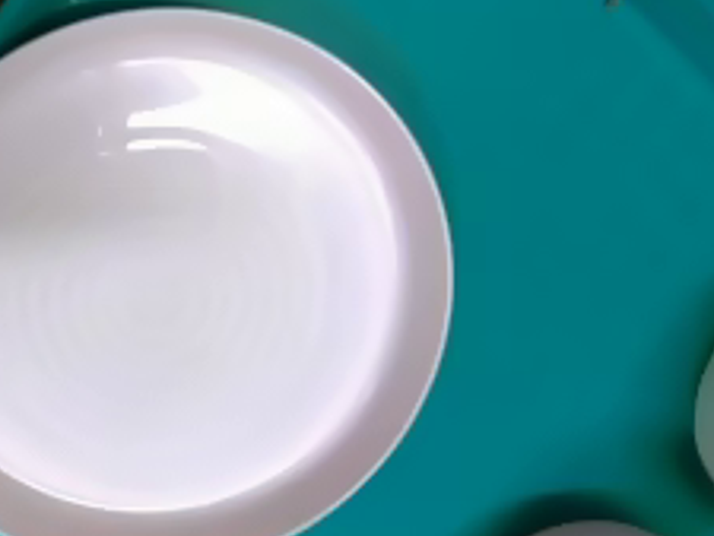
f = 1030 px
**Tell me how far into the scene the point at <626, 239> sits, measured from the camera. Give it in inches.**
15.4in

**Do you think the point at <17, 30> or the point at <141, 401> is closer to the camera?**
the point at <17, 30>

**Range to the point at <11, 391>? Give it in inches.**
12.9in

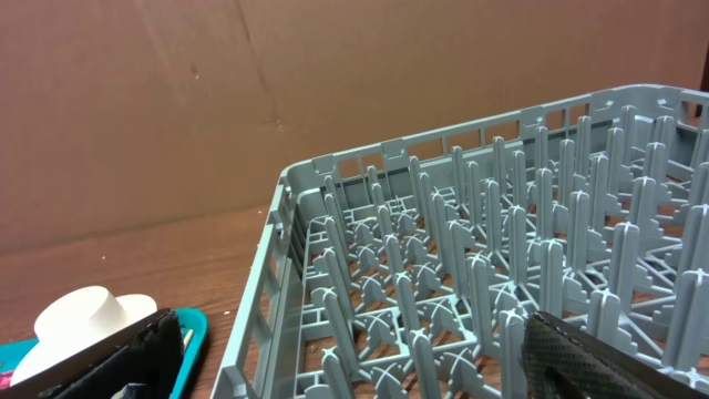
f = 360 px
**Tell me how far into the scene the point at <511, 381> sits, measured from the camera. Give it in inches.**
8.3in

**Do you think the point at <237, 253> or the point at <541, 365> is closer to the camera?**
the point at <541, 365>

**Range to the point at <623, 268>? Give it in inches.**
10.6in

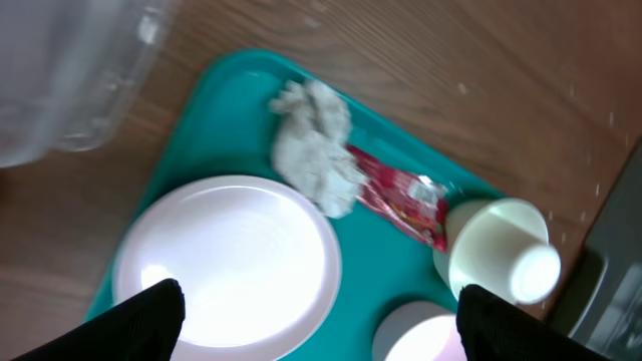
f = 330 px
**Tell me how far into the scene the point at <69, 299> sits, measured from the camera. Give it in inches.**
10.6in

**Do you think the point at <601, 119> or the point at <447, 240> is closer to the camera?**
the point at <447, 240>

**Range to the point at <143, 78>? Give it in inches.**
9.8in

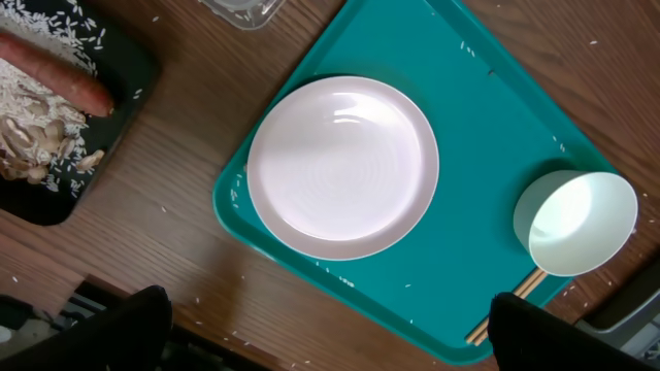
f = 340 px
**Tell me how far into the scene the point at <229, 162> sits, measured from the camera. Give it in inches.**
12.5in

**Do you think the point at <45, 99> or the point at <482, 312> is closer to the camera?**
the point at <45, 99>

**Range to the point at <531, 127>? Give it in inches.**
13.8in

